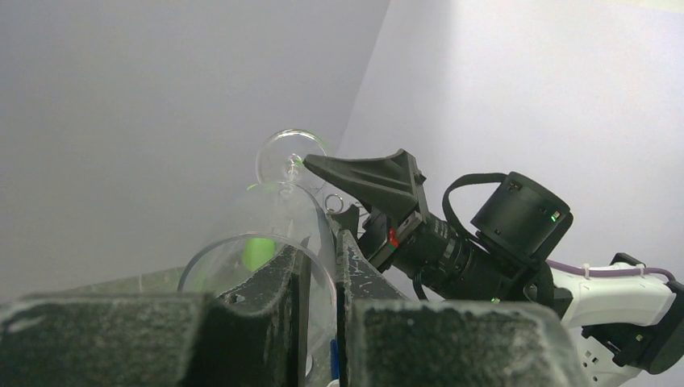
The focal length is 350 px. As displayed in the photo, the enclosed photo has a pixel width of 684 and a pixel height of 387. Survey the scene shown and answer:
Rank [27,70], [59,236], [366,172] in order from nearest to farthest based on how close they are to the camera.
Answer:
[366,172]
[27,70]
[59,236]

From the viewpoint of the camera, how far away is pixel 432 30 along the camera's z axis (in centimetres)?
90.2

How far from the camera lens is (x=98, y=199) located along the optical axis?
647mm

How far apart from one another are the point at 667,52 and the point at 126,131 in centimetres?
102.2

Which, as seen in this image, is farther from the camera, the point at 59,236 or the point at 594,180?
the point at 594,180

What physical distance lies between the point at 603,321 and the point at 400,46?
80.6cm

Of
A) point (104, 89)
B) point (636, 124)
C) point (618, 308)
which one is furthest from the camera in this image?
point (636, 124)

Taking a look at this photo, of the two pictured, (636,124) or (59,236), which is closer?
(59,236)

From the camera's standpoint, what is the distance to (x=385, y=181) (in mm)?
251

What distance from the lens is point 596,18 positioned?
2.343ft

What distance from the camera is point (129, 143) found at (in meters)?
0.64

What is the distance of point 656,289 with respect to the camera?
0.39m

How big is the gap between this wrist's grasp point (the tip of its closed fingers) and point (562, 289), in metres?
0.30

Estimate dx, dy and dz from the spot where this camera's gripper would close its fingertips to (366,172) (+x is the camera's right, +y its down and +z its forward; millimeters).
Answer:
(24, -34, 100)

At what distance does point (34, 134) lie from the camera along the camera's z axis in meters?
0.54

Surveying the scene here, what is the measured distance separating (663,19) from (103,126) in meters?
1.05

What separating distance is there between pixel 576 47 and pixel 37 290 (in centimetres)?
117.1

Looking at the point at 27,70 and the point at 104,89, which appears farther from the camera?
the point at 104,89

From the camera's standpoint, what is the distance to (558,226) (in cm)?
28.5

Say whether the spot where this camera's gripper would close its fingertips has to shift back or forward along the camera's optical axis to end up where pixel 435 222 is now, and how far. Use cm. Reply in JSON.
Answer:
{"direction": "forward", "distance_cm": 13.2}

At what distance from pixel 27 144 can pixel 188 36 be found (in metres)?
0.31

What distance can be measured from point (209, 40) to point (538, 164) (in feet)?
2.41

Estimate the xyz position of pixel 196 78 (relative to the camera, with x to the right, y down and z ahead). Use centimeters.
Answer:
(-28.3, -22.9, 67.8)

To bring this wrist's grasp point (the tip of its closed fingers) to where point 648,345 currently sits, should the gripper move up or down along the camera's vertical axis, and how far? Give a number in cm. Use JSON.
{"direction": "down", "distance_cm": 16.3}

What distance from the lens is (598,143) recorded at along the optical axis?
2.316 ft

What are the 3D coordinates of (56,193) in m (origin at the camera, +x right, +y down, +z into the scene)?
(-0.490, -0.003, 0.592)

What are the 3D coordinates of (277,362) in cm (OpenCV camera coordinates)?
(-1.2, 3.1, 6.5)
